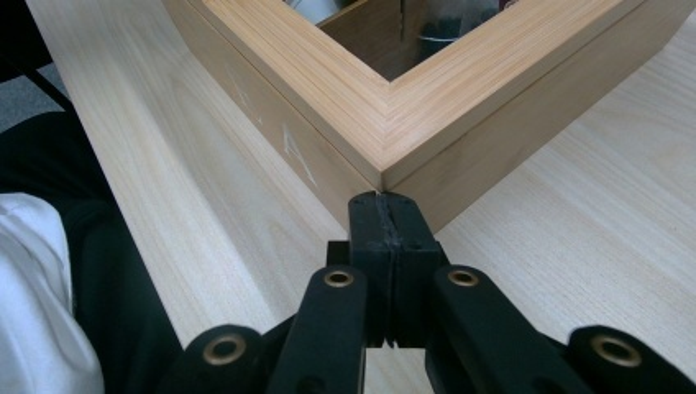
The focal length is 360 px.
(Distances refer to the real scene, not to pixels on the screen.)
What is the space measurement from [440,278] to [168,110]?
23.5cm

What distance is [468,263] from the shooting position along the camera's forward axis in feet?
0.549

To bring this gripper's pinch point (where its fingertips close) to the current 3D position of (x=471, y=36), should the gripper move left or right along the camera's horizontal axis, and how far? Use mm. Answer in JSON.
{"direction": "right", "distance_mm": 32}

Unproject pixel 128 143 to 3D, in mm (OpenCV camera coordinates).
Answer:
(-142, -34, 231)

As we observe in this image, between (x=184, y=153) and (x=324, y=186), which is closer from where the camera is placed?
(x=324, y=186)

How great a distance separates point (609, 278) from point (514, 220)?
46mm

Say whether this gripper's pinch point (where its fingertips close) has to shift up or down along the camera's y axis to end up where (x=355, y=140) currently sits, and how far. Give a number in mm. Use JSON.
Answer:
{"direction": "up", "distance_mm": 23}

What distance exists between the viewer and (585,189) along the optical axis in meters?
0.180

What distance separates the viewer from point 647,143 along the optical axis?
0.190 m

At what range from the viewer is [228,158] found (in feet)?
0.705

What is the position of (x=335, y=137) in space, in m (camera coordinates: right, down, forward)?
(-0.003, -0.016, 0.097)

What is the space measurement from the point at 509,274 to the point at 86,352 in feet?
0.801

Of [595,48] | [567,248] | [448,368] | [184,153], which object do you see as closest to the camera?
[448,368]

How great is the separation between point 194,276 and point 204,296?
0.041ft

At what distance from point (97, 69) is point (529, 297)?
330 mm

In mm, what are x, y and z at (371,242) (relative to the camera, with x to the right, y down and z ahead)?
(5, 10, 76)

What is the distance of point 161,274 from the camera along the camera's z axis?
0.594 feet

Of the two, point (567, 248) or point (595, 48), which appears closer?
point (595, 48)

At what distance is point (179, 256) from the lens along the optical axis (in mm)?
185

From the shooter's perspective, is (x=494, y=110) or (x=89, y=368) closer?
(x=494, y=110)

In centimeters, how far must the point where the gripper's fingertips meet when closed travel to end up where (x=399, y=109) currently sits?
3.4

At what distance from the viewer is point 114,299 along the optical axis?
24.2cm

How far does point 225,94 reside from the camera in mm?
244

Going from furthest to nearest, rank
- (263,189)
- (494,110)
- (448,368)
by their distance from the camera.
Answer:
(263,189), (494,110), (448,368)

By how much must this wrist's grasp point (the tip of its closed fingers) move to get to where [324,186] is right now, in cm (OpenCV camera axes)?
(-1.9, -1.1, 5.2)

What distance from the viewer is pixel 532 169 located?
0.189 metres
